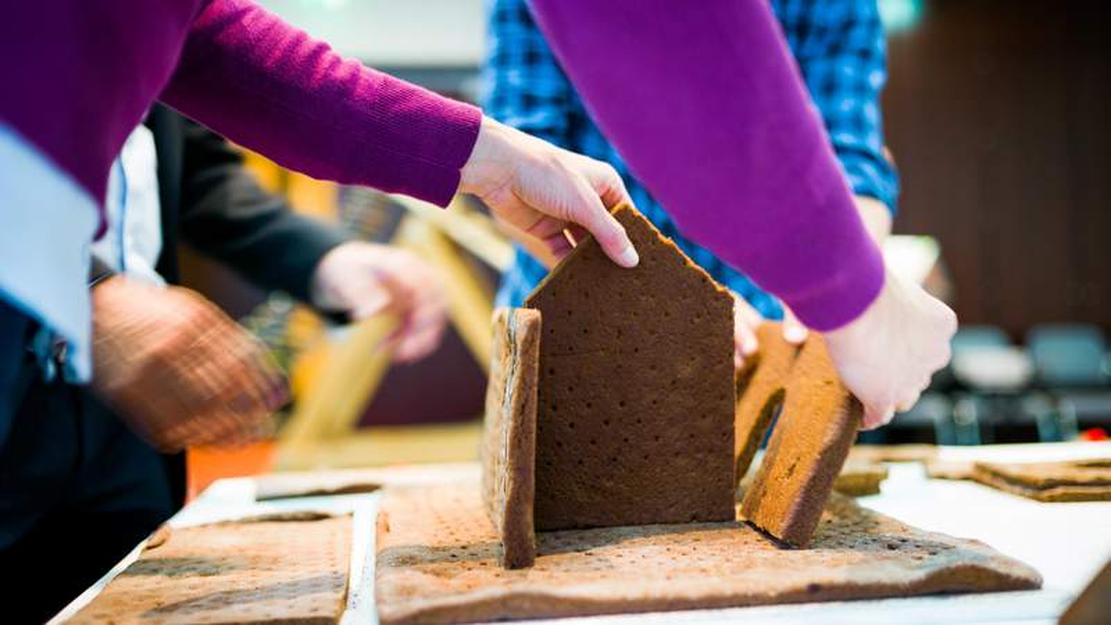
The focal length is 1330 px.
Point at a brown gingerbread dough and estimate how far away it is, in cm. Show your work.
Location: (633, 389)
Edges: (631, 522), (636, 211)
Span in pixels = sqrt((636 - 631)**2 + (522 - 211)**2) = 311 px
Actual span ~ 22.5 cm
Distance = focal length * actual span / span in pixels = 1330 * 22.5 / 311 = 96.2 cm
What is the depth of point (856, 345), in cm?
88.2
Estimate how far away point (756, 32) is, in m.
0.786
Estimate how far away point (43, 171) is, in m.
0.650
